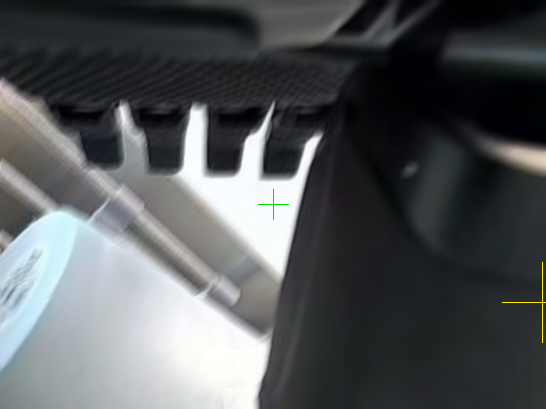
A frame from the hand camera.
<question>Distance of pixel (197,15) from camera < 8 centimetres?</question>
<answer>yes</answer>
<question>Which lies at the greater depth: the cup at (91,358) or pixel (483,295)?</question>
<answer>the cup at (91,358)</answer>
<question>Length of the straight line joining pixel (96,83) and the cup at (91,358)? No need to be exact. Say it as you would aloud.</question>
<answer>eight centimetres</answer>
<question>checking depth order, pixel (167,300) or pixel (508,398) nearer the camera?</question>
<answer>pixel (508,398)</answer>
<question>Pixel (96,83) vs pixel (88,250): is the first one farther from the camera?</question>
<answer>no</answer>
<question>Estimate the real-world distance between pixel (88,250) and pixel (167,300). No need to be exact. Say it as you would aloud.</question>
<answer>three centimetres</answer>
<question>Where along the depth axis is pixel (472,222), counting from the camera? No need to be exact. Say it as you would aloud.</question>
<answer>five centimetres</answer>
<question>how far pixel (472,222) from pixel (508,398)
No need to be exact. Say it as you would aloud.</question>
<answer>two centimetres</answer>
